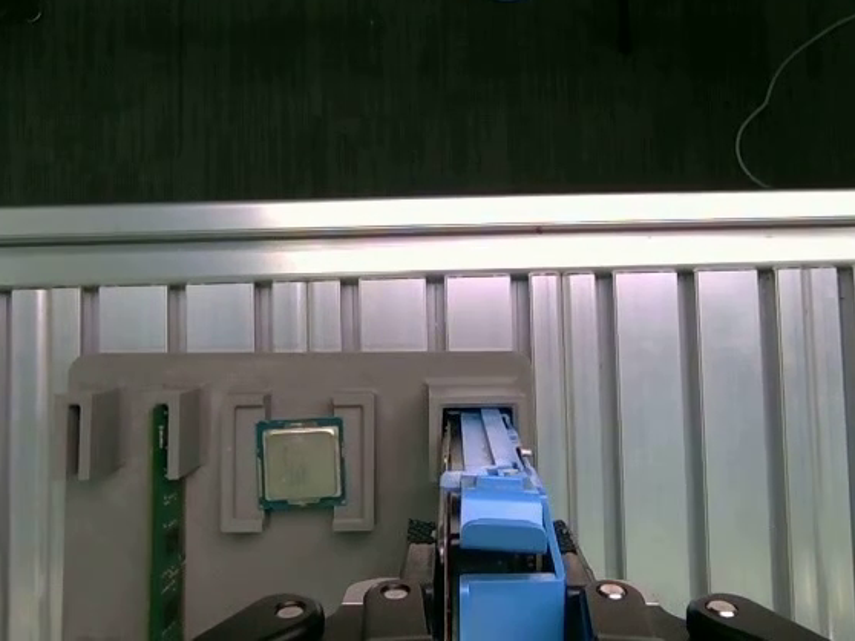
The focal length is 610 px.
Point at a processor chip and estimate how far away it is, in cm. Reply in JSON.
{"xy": [302, 460], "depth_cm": 25.5}
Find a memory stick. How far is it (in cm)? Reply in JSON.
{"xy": [161, 517], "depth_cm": 24.5}
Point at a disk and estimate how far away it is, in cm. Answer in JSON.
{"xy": [503, 528], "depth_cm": 12.1}
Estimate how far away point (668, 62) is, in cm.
114.2
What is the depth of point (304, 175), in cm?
110.0
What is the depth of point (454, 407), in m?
0.25
